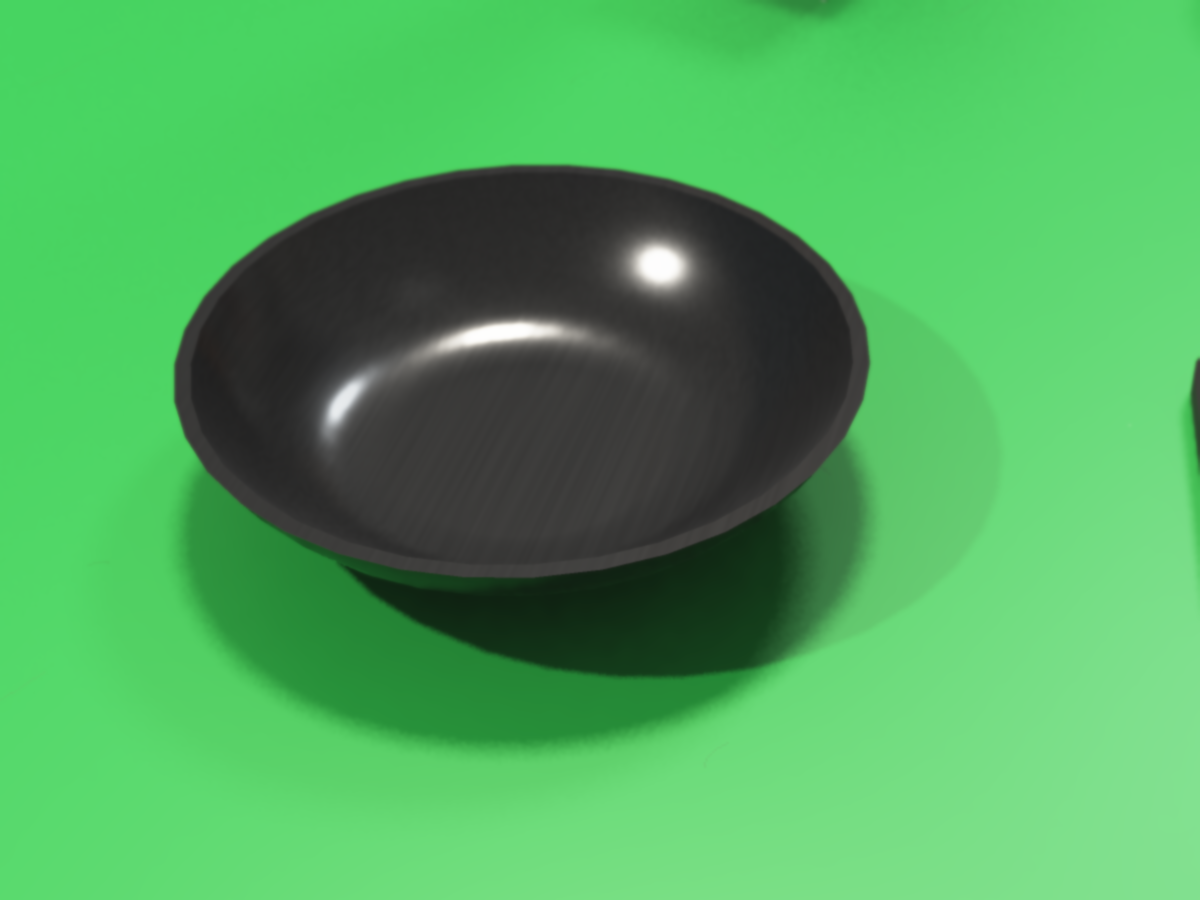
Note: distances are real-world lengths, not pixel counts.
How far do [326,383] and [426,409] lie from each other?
0.02 metres

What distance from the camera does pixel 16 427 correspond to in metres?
0.42

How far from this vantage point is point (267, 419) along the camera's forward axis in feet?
1.33

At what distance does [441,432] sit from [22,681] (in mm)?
88

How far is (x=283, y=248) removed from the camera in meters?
0.42

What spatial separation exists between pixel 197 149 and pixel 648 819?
0.22 meters

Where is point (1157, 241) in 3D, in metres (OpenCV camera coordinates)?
(0.114, -0.042, 0.463)

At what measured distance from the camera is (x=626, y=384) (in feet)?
1.39

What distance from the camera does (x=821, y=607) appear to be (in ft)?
1.25

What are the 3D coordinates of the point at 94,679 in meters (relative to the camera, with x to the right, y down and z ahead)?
(-0.082, 0.037, 0.371)

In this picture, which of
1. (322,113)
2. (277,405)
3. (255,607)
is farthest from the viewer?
(322,113)

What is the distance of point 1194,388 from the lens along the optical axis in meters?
0.42

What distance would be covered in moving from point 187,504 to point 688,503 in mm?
89

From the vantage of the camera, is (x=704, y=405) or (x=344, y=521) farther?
(x=704, y=405)

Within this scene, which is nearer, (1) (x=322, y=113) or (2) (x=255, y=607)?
(2) (x=255, y=607)

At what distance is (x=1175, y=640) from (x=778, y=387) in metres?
0.08

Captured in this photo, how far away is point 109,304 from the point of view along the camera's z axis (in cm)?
45.5

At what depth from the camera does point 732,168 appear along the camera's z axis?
0.49 metres

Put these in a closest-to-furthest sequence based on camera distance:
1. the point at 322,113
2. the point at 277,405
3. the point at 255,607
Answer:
the point at 255,607
the point at 277,405
the point at 322,113

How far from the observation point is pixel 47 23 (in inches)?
21.57

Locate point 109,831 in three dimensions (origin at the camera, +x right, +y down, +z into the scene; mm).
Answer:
(-74, 58, 345)

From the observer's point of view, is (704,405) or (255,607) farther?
(704,405)

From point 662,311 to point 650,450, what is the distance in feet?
0.12
